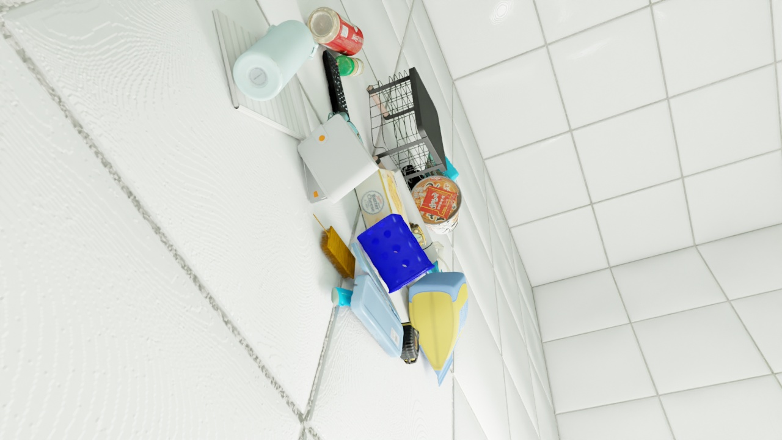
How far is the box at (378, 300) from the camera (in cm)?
91.9
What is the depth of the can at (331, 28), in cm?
112.4
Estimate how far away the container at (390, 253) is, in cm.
98.2
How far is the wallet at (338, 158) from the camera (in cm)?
84.7
